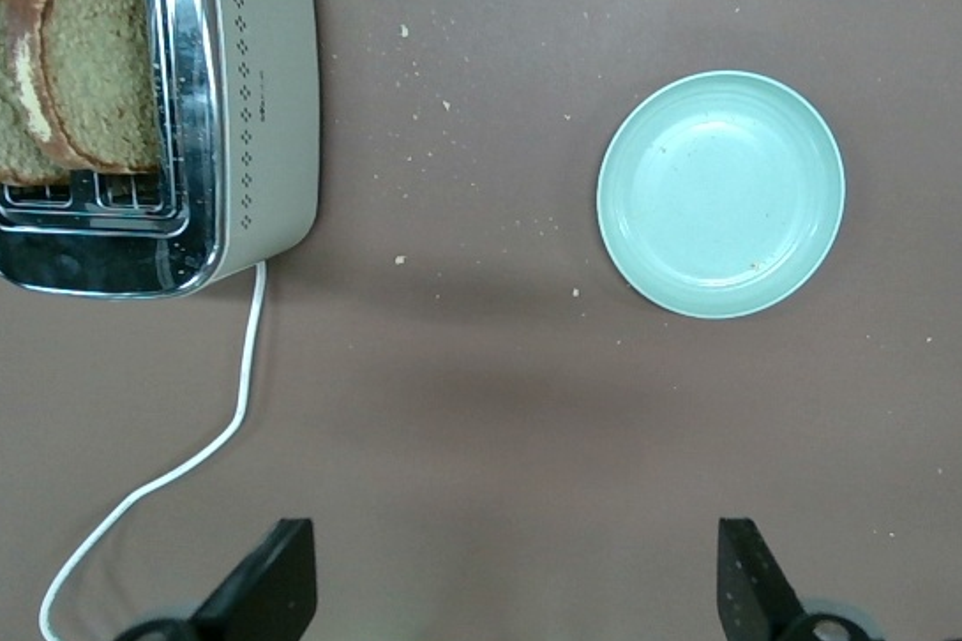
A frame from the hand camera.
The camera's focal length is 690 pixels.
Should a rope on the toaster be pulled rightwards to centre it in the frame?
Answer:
Yes.
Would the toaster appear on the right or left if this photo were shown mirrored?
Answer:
Right.
